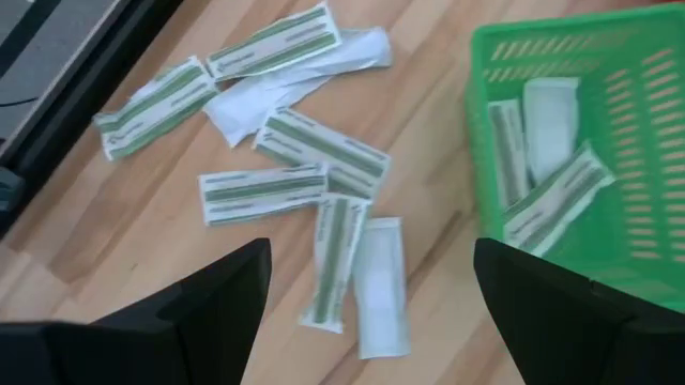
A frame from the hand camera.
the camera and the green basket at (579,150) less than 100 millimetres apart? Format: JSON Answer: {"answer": false}
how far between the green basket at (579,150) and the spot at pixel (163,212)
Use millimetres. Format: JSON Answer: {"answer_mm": 273}
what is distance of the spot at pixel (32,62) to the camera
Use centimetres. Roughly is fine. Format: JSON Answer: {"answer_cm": 23}
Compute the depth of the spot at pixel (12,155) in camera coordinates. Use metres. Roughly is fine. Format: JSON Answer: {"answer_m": 0.22}
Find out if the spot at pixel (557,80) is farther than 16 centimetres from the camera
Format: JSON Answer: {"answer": true}
